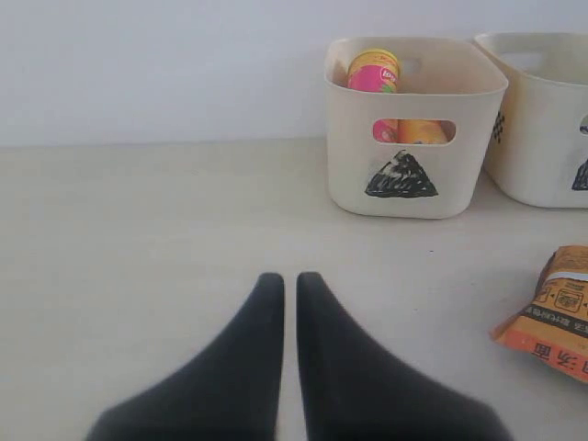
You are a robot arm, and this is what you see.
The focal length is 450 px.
the spot at pixel (122, 219) compared to the spot at pixel (553, 288), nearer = spot at pixel (553, 288)
the spot at pixel (100, 251) compared to the spot at pixel (98, 33), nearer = spot at pixel (100, 251)
the spot at pixel (478, 234) compared to the spot at pixel (504, 299), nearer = spot at pixel (504, 299)
the spot at pixel (527, 415) distance from viewpoint (metres) = 0.304
the spot at pixel (504, 299) ↔ the spot at pixel (122, 219) distance (metres) = 0.399
